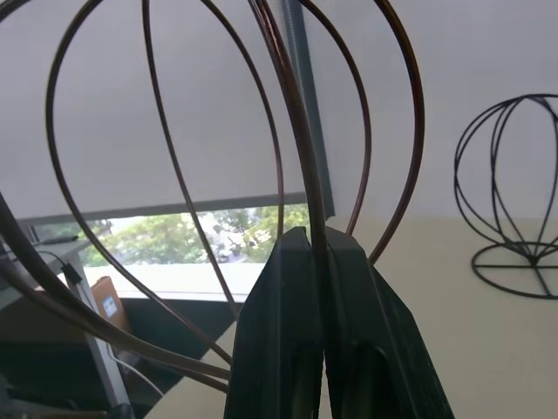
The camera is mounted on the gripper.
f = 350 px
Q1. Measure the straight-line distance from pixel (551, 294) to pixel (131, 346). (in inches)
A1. About 16.2 in.

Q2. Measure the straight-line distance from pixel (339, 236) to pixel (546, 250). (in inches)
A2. About 18.6 in.

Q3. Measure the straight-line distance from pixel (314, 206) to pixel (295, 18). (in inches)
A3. About 26.4 in.

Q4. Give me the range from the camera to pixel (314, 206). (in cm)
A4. About 8.2 cm.

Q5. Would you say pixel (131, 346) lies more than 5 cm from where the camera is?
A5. Yes.

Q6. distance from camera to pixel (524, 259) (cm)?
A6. About 41.9 cm.

